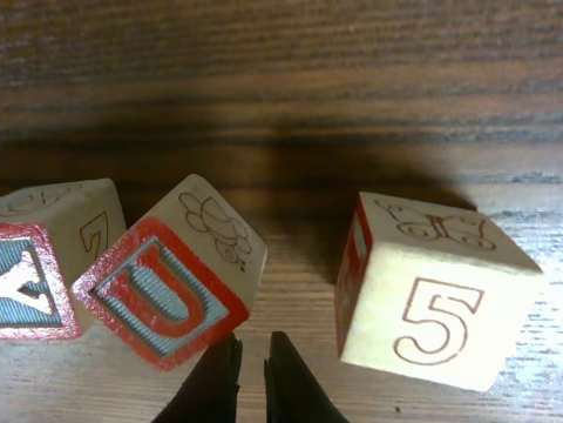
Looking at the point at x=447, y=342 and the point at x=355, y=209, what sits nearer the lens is the point at x=447, y=342.
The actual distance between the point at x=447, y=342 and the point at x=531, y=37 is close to 66 millimeters.
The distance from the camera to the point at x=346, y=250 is 101 millimeters.
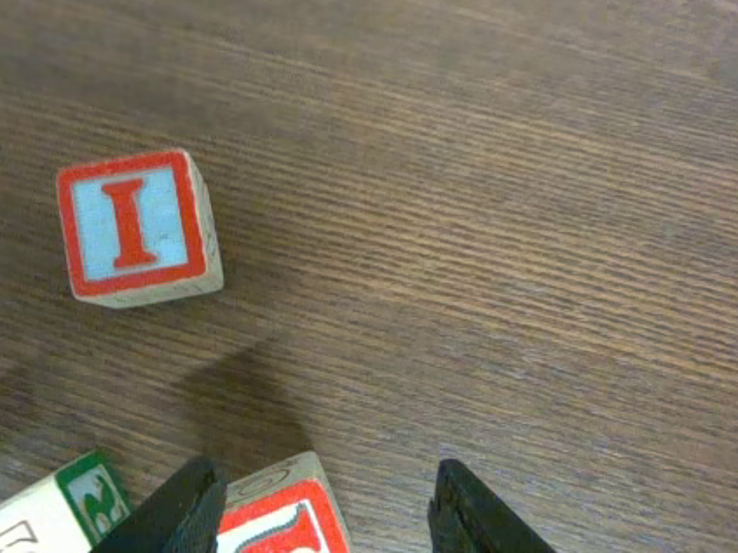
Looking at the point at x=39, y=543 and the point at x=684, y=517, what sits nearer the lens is the point at x=39, y=543.
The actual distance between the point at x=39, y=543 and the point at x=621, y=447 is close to 148 millimeters.
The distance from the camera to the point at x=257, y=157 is 160 millimeters.
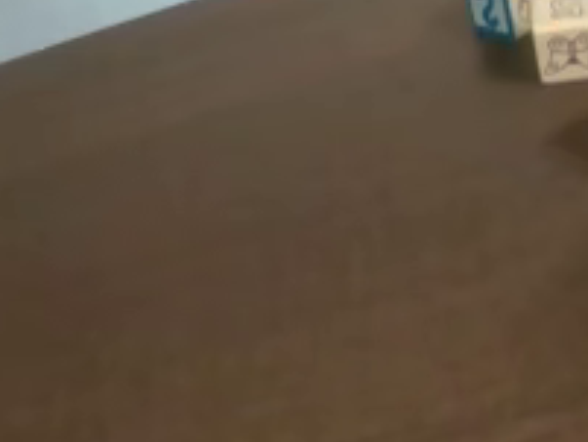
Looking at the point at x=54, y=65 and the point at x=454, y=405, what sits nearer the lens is the point at x=454, y=405.
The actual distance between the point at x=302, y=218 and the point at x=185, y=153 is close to 94 millimeters.
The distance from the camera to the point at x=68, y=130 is 525 millimeters.
